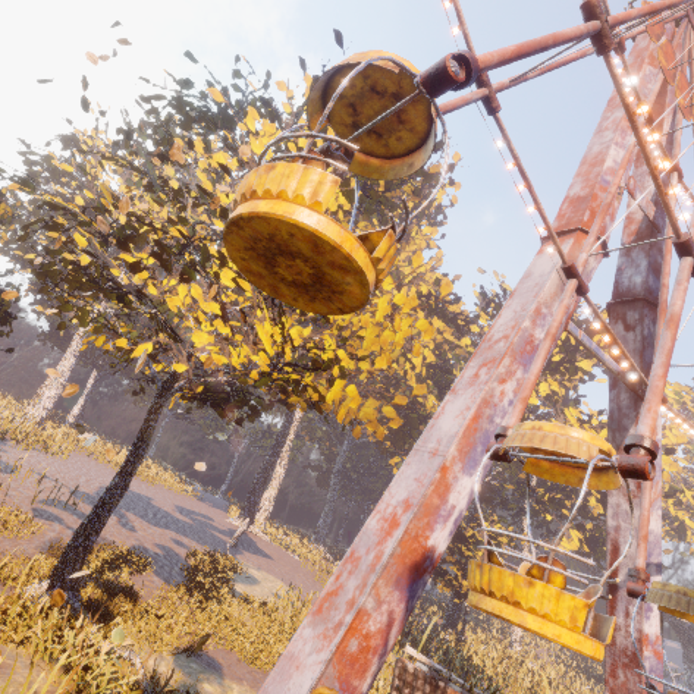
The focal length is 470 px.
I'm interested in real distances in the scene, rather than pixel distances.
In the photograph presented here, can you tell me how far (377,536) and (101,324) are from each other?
43.4ft

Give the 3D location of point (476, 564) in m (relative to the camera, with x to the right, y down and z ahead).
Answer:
(1.69, 2.86, 6.64)

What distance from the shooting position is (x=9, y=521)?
17.1m

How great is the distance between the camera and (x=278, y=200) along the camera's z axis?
13.0 feet

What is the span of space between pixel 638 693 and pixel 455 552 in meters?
18.4

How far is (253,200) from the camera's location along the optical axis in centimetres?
410

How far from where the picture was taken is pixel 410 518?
988 cm

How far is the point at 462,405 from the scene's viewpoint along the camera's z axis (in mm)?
11480

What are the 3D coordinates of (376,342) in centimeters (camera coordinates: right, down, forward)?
(95, -22, 1635)

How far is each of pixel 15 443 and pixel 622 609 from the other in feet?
112

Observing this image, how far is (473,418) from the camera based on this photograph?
36.3ft

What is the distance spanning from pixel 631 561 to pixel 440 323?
29.0m

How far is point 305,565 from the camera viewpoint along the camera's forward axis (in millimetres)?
37933

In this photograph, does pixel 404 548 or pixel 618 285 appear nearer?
pixel 404 548

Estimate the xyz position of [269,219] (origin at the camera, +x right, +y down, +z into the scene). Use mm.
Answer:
(-685, -1124, 3976)

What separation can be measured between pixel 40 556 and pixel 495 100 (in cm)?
1961

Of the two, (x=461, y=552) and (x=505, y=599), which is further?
(x=461, y=552)

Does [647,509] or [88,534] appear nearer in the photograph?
[647,509]

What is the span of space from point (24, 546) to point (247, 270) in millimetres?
17397

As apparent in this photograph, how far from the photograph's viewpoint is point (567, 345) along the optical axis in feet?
137

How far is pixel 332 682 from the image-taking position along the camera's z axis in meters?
8.52

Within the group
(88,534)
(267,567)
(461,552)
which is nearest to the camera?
(88,534)

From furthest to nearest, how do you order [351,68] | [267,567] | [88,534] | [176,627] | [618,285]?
[267,567], [618,285], [176,627], [88,534], [351,68]
